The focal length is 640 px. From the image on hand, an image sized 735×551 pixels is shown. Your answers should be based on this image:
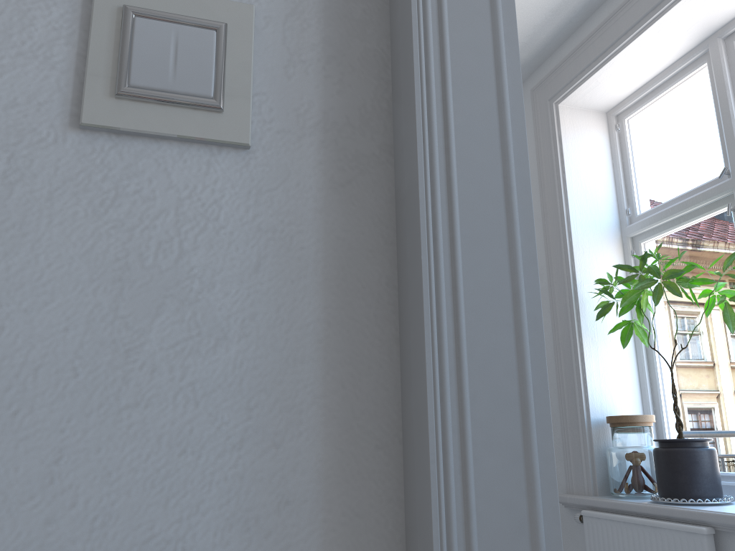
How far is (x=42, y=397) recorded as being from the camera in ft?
1.36

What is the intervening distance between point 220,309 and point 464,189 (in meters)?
0.21

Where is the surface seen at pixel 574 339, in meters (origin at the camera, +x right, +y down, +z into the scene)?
(0.96, 0.27, 2.97)

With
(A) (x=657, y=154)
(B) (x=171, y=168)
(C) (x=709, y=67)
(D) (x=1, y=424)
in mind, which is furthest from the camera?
(A) (x=657, y=154)

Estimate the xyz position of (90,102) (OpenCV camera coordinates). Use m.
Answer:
(-0.20, -0.13, 0.46)

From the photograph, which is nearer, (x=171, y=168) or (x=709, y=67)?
(x=171, y=168)

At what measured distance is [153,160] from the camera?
0.48m

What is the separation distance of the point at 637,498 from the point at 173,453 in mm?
2664

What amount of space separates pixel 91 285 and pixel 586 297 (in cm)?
284

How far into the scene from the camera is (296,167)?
1.67ft

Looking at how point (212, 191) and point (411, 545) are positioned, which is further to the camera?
point (212, 191)

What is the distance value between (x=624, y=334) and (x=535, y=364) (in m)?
2.57

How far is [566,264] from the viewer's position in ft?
10.0

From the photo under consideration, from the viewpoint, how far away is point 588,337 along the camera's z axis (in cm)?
296

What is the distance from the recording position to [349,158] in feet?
1.73

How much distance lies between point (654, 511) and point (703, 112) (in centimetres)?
170

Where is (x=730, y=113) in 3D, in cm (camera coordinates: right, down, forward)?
(148, -68, 260)

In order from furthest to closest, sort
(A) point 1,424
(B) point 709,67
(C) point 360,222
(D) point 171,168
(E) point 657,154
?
(E) point 657,154
(B) point 709,67
(C) point 360,222
(D) point 171,168
(A) point 1,424

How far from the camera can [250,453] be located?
447 millimetres

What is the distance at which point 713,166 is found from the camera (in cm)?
272

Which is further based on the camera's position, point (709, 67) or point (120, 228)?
point (709, 67)

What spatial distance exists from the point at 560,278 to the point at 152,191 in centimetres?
285

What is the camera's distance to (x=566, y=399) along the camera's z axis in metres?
2.99
